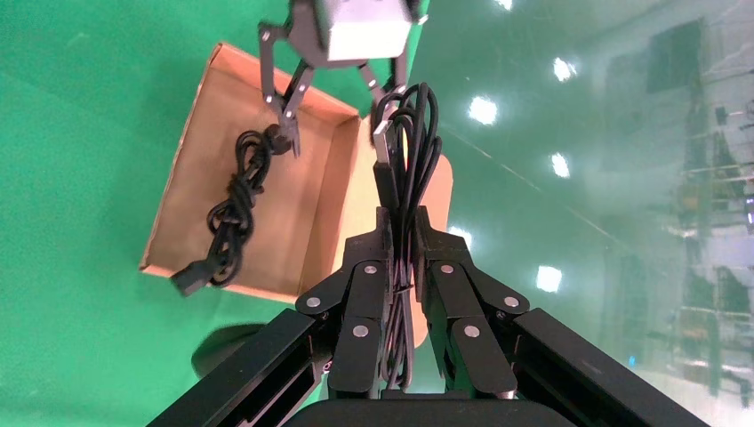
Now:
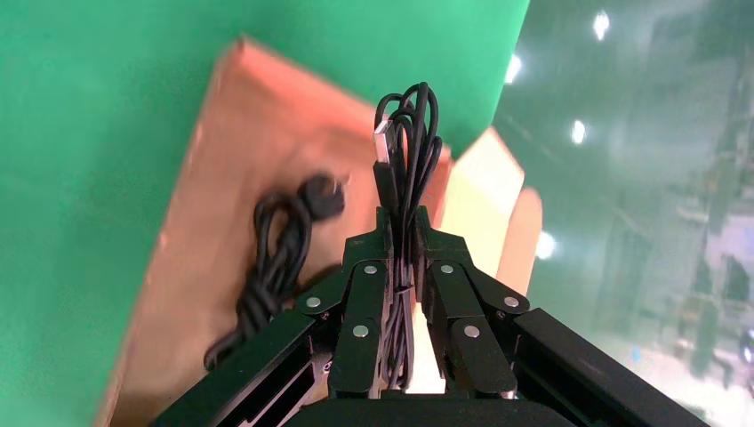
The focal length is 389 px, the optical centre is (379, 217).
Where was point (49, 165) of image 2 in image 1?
[127, 115]
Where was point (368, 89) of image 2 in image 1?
[312, 85]
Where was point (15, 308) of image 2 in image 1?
[108, 189]
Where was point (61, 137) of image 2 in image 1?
[133, 101]
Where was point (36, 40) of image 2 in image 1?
[124, 53]
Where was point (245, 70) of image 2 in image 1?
[232, 68]
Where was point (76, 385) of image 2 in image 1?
[137, 239]
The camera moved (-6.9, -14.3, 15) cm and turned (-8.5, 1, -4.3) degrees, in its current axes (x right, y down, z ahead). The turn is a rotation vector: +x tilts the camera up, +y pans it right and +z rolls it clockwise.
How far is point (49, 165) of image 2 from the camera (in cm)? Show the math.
Same point in image 1: (127, 115)
Lens distortion: small
Corrected for the turn = (127, 115) rotated by (8.5, -1, 4.3) degrees = (114, 28)
Disparity in y = 28 - 165 = -137 px
Pixels from centre = 28 - 217 = -189 px
Depth = (focal length * move down - pixels from centre * move ahead) / disparity = (389 * (-14.3) - (-189) * 15) / (-137) = (-5562.7 - (-2835)) / (-137) = -2727.7 / (-137) = 19.9 cm
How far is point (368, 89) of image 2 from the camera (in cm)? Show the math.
Same point in image 1: (312, 85)
Lens distortion: small
Corrected for the turn = (312, 85) rotated by (8.5, -1, 4.3) degrees = (313, 11)
Disparity in y = 11 - 89 = -78 px
Pixels from centre = 11 - 217 = -206 px
Depth = (focal length * move down - pixels from centre * move ahead) / disparity = (389 * (-14.3) - (-206) * 15) / (-78) = (-5562.7 - (-3090)) / (-78) = -2472.7 / (-78) = 31.7 cm
